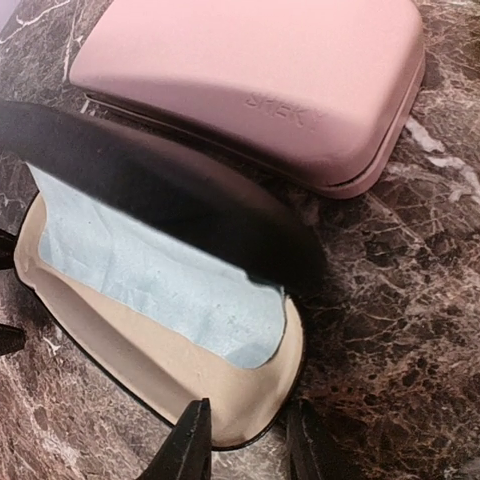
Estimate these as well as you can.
Query: Should the gripper go up or down in the onboard camera view so it's aimed squarely at the light blue cloth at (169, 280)? Answer in a sentence.
Result: From the wrist cam's viewpoint, getting the tool on the light blue cloth means going up.
Query: How much more forward travel do the fingers need to be level with the light blue cloth? Answer in a sentence.
Result: In the pointing direction, the distance still to close between the jaws and the light blue cloth is 4.2 cm.
Query: Please report the left/right offset of the pink case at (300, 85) from the gripper. Answer in a sentence.
Result: Taken left-right from the claw, the pink case is located 1.4 cm right.
Query: Which way, and how far, should the hand shift sideways to be centered on the light blue cloth? Answer in a sentence.
Result: Taken left-right from the claw, the light blue cloth is located 2.9 cm left.
Query: Give me the range from the camera to the pink case. Answer in a sentence.
Result: The pink case is at a depth of 8.7 cm.
Query: In the eye-in-hand camera, how far vertically is the pink case from the gripper's approach line? Answer in a sentence.
Result: On the wrist cam picture, the pink case is away from where the fingers aim, vertically, by 8.8 cm up.
